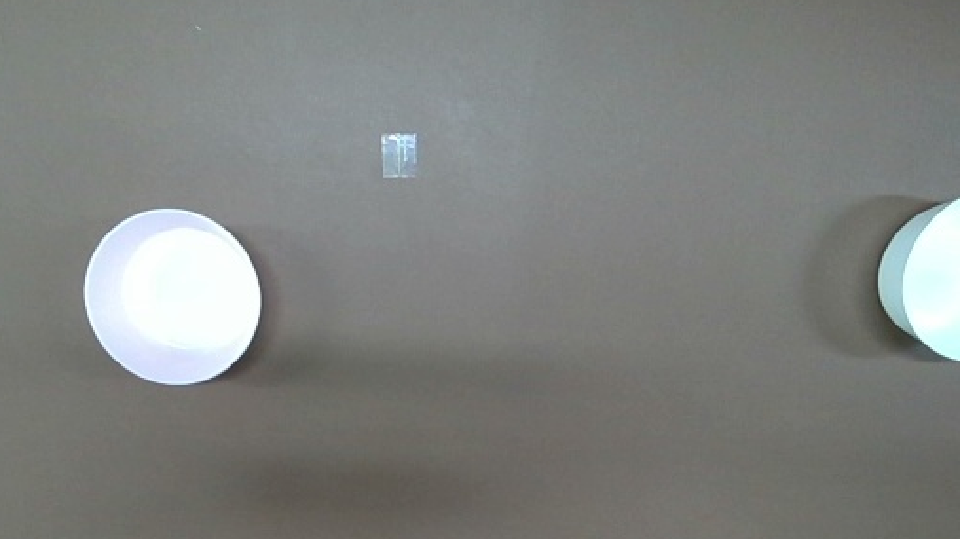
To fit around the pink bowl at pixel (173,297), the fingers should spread thirteen centimetres.
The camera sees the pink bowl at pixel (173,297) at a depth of fifty-four centimetres.
